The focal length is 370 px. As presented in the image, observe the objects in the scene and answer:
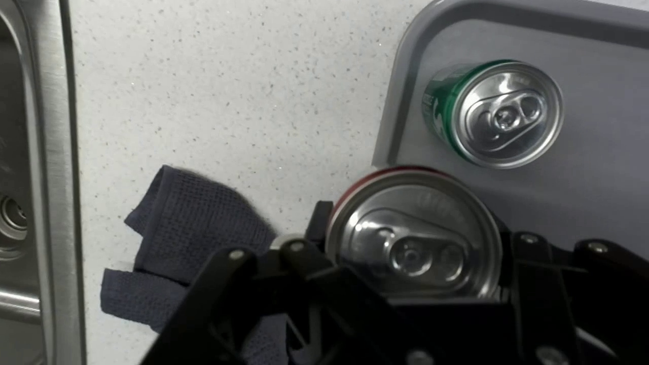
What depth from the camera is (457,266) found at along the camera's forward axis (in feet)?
0.41

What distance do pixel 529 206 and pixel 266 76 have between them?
23.7cm

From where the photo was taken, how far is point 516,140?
0.634 feet

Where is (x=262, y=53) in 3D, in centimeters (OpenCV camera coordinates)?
(-5.0, -10.0, 29.0)

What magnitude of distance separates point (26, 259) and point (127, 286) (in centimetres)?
13.9

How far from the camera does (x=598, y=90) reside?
0.28 metres

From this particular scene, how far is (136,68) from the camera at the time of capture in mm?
303

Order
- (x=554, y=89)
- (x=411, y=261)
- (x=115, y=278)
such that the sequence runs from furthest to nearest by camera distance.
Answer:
(x=115, y=278) > (x=554, y=89) > (x=411, y=261)

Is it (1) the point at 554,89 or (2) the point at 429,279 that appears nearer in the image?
(2) the point at 429,279

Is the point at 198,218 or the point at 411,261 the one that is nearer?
the point at 411,261

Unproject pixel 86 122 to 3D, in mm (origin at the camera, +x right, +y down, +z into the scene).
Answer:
(-207, -52, 322)

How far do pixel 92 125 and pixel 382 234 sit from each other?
0.993ft

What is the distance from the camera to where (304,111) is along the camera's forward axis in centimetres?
29.9

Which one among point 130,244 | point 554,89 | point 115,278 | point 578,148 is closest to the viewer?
point 554,89

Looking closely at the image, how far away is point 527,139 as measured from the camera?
0.19 metres

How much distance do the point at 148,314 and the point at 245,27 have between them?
25.7 centimetres

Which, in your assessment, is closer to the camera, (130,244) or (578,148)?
(578,148)

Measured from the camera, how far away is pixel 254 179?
320mm

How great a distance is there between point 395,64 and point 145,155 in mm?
223

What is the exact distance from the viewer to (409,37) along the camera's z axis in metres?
0.27

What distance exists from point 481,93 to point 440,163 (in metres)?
0.11

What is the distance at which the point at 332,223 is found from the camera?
0.13 metres

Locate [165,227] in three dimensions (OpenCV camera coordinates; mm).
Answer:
(-133, 37, 307)
